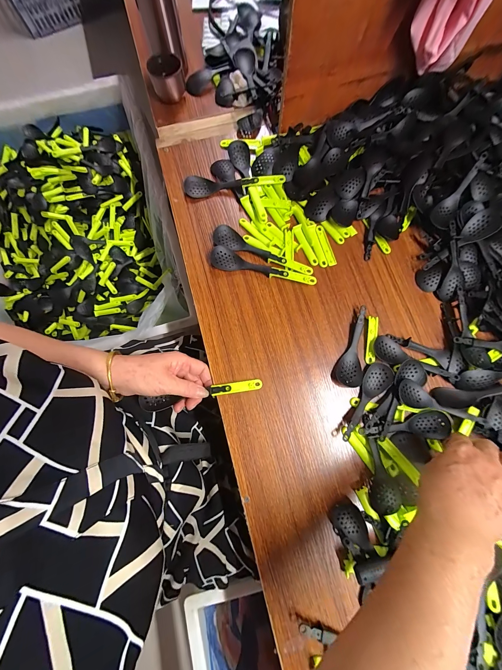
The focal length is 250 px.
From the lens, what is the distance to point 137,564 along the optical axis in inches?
7.85

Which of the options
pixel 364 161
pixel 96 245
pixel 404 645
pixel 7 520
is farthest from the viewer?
pixel 96 245

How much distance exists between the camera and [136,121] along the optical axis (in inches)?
29.89

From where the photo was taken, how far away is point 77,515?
0.594ft

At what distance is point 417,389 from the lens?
38.4 centimetres

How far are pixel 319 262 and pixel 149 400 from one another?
35.2cm

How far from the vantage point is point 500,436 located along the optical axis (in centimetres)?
35.8

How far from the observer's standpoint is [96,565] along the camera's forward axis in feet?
0.58

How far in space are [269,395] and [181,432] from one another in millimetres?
171

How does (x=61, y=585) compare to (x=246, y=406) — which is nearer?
(x=61, y=585)

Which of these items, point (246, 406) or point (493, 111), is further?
point (493, 111)

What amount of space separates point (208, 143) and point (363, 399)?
0.55m

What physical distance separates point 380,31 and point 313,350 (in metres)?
0.49

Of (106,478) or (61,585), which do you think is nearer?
(61,585)

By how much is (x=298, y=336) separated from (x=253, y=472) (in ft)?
0.70

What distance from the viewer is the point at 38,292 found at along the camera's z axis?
2.543 feet

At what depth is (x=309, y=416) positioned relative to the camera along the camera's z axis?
381 millimetres

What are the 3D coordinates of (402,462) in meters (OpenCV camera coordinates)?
(0.212, 0.178, 0.354)

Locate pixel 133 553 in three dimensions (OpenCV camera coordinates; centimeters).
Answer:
(-9.3, 17.2, 20.0)

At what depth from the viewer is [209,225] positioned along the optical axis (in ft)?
1.47

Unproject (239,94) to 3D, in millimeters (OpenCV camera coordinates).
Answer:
(-22, -464, 490)

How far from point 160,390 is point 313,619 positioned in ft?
1.16

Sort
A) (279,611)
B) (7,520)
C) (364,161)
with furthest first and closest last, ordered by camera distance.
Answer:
(364,161)
(279,611)
(7,520)
